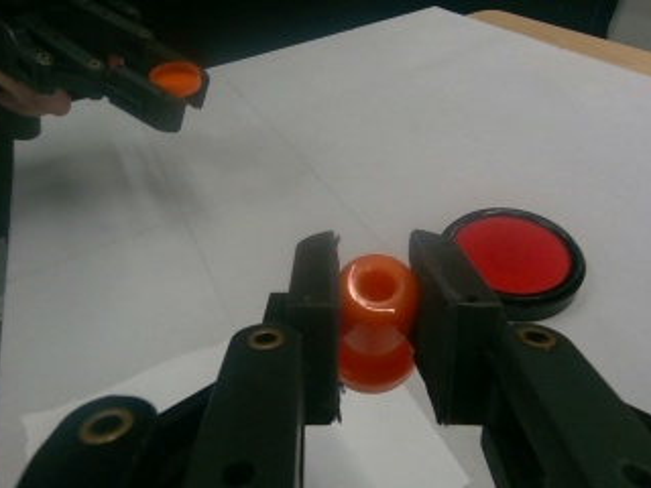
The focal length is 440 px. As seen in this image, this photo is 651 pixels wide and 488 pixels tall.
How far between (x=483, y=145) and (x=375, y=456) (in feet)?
0.756

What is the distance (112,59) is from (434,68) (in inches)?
11.13

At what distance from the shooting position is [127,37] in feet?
0.839

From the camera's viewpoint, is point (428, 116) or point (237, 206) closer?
point (237, 206)

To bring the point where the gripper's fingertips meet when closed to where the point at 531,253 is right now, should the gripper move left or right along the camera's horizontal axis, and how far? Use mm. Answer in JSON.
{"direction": "right", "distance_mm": 91}

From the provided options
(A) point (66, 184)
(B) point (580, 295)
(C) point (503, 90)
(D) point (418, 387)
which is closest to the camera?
(D) point (418, 387)

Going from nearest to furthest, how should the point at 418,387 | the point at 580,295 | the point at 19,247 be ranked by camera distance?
1. the point at 418,387
2. the point at 580,295
3. the point at 19,247

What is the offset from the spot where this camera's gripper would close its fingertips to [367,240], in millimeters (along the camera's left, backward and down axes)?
(-13, -141, -8)

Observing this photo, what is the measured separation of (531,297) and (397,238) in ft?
0.265

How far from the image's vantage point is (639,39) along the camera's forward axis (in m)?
1.387

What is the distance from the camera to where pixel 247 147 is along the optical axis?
34.6cm

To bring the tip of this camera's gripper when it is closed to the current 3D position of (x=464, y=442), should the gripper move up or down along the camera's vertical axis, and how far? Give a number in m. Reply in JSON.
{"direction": "down", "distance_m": 0.068}

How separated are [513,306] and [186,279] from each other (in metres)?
0.169

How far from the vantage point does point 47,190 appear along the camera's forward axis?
0.329m

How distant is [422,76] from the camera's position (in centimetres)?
40.8

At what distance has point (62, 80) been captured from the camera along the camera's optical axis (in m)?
0.226

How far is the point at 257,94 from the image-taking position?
41.5cm

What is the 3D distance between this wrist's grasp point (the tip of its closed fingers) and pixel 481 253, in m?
0.126

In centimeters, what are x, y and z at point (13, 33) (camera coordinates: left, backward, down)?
(14.8, -21.1, -10.0)

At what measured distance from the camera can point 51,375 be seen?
0.684ft

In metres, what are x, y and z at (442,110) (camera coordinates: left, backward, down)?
(-0.095, -0.355, -0.108)

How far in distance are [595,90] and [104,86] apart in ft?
1.180

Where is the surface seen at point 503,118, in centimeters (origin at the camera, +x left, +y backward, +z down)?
(-13.7, -33.6, -9.6)

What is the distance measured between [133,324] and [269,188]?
0.125 m

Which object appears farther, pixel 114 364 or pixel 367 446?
pixel 114 364

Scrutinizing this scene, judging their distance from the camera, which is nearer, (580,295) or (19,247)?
(580,295)

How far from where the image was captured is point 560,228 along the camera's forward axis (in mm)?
222
